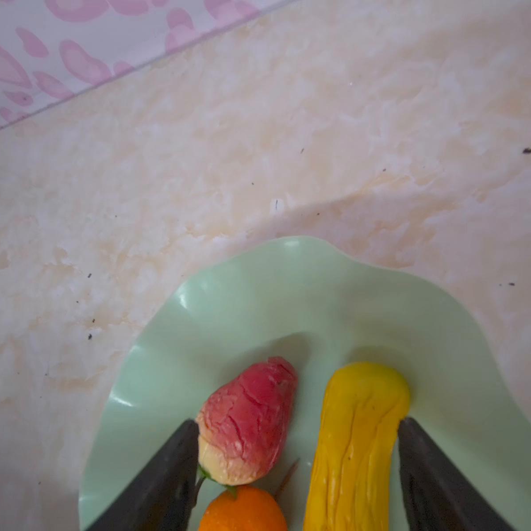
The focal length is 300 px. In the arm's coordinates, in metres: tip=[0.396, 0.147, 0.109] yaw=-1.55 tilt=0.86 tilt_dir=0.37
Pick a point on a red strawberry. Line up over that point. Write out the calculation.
Red strawberry: at (243, 417)
Going straight down, the gripper lands at: (334, 414)
Offset right in the image ≈ -0.048 m
Offset up in the image ≈ -0.003 m
Image right, in the arm's axes = (cos(yaw), sin(yaw)) = (cos(-1.55), sin(-1.55)) = (0.021, -1.000)
Image up, in the arm's axes = (-sin(yaw), cos(yaw)) = (1.000, 0.021)
Move = offset right × image right + offset up × image up = -0.048 × (0.021, -1.000) + (-0.003) × (1.000, 0.021) = (-0.004, 0.048) m
Target = tip + move = (0.396, 0.147) + (-0.004, 0.048) = (0.392, 0.195) m
Length of the move = √((-0.004)² + 0.048²) = 0.048 m
Lined up to begin with (within 0.02 m)? 0.048 ≥ 0.02, so no
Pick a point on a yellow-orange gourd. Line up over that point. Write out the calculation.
Yellow-orange gourd: at (367, 395)
Going straight down, the gripper lands at: (334, 414)
Offset right in the image ≈ 0.015 m
Offset up in the image ≈ 0.008 m
Image right, in the arm's axes = (cos(yaw), sin(yaw)) = (cos(-1.55), sin(-1.55)) = (0.021, -1.000)
Image up, in the arm's axes = (-sin(yaw), cos(yaw)) = (1.000, 0.021)
Move = offset right × image right + offset up × image up = 0.015 × (0.021, -1.000) + 0.008 × (1.000, 0.021) = (0.008, -0.015) m
Target = tip + move = (0.396, 0.147) + (0.008, -0.015) = (0.404, 0.132) m
Length of the move = √(0.008² + (-0.015)²) = 0.017 m
Lined up to begin with (within 0.02 m)? 0.017 < 0.02, so yes
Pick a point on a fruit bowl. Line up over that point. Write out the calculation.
Fruit bowl: at (293, 301)
Going straight down, the gripper lands at: (334, 414)
Offset right in the image ≈ -0.023 m
Offset up in the image ≈ 0.054 m
Image right, in the arm's axes = (cos(yaw), sin(yaw)) = (cos(-1.55), sin(-1.55)) = (0.021, -1.000)
Image up, in the arm's axes = (-sin(yaw), cos(yaw)) = (1.000, 0.021)
Move = offset right × image right + offset up × image up = -0.023 × (0.021, -1.000) + 0.054 × (1.000, 0.021) = (0.054, 0.024) m
Target = tip + move = (0.396, 0.147) + (0.054, 0.024) = (0.450, 0.171) m
Length of the move = √(0.054² + 0.024²) = 0.059 m
Lined up to begin with (within 0.02 m)? 0.059 ≥ 0.02, so no
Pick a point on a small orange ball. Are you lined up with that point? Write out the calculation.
Small orange ball: at (252, 511)
Going straight down, the gripper lands at: (334, 414)
Offset right in the image ≈ -0.048 m
Offset up in the image ≈ -0.045 m
Image right, in the arm's axes = (cos(yaw), sin(yaw)) = (cos(-1.55), sin(-1.55)) = (0.021, -1.000)
Image up, in the arm's axes = (-sin(yaw), cos(yaw)) = (1.000, 0.021)
Move = offset right × image right + offset up × image up = -0.048 × (0.021, -1.000) + (-0.045) × (1.000, 0.021) = (-0.046, 0.047) m
Target = tip + move = (0.396, 0.147) + (-0.046, 0.047) = (0.350, 0.194) m
Length of the move = √((-0.046)² + 0.047²) = 0.066 m
Lined up (within 0.02 m)? 0.066 ≥ 0.02, so no
